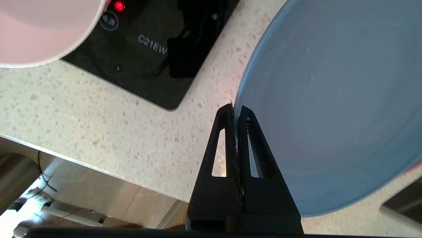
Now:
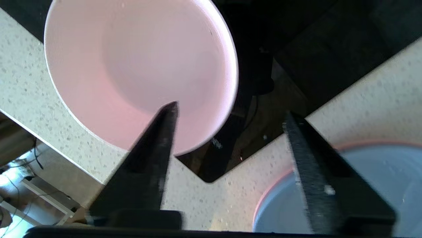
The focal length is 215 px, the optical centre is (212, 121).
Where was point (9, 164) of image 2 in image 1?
[23, 197]
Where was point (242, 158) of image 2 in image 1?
[198, 62]
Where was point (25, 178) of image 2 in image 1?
[45, 205]
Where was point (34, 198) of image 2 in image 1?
[59, 221]
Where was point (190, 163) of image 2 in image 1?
[139, 90]
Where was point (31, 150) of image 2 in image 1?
[40, 177]
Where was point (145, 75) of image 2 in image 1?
out of view
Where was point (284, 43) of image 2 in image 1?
out of view
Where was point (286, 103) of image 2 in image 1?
out of view
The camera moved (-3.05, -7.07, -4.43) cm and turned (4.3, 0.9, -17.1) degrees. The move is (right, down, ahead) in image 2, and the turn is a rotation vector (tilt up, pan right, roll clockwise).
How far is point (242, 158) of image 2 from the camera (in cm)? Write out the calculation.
Match in image 1: (198, 62)
Lens distortion: small
Corrected for the turn = (198, 62) rotated by (-4.3, -0.9, 17.1) degrees = (210, 77)
Disparity in y = 77 - 158 = -81 px
Pixels from centre = 77 - 121 = -44 px
Depth = (focal length × move down - pixels from centre × move ahead) / disparity = (215 × (-7.07) - (-44) × (-4.43)) / (-81) = (-1520.05 - 194.92) / (-81) = -1714.97 / (-81) = 21.2 cm
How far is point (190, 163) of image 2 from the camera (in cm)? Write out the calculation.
Match in image 1: (139, 90)
Lens distortion: small
Corrected for the turn = (139, 90) rotated by (-4.3, -0.9, 17.1) degrees = (146, 86)
Disparity in y = 86 - 163 = -77 px
Pixels from centre = 86 - 121 = -35 px
Depth = (focal length × move down - pixels from centre × move ahead) / disparity = (215 × (-7.07) - (-35) × (-4.43)) / (-77) = (-1520.05 - 155.05) / (-77) = -1675.1 / (-77) = 21.8 cm
